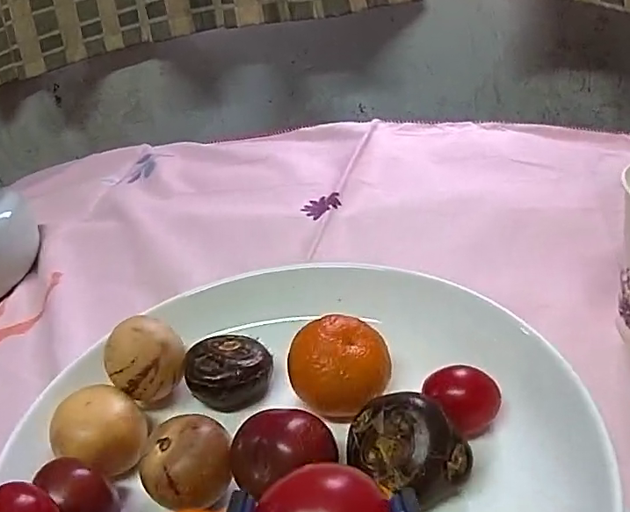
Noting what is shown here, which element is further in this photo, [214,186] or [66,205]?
[66,205]

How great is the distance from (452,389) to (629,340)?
11.2 cm

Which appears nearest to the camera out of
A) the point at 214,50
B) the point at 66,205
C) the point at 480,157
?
the point at 480,157

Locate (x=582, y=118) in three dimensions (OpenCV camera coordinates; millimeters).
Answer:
(455, -258, 841)

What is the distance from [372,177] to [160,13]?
1.931 ft

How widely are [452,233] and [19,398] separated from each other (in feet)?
0.939

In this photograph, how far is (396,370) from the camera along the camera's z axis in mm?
243

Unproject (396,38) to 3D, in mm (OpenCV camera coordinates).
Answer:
(133, -375, 859)

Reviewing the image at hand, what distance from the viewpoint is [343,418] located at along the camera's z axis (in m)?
0.228

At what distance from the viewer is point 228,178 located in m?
0.460

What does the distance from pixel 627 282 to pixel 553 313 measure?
0.154ft

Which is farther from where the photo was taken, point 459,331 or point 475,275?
point 475,275

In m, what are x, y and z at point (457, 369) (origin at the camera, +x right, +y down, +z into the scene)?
(0.057, 0.044, 0.209)

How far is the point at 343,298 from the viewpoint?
276 millimetres

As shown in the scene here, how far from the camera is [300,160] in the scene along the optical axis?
0.463 meters

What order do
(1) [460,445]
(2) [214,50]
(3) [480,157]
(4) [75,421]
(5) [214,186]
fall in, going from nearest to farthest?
(1) [460,445] → (4) [75,421] → (3) [480,157] → (5) [214,186] → (2) [214,50]

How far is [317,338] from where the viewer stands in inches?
8.90

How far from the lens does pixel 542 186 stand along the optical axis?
365mm

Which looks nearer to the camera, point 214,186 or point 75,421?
point 75,421

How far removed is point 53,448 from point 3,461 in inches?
1.01

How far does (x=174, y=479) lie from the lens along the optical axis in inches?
7.17

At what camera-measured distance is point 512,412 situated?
0.681ft

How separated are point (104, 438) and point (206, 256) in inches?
6.80
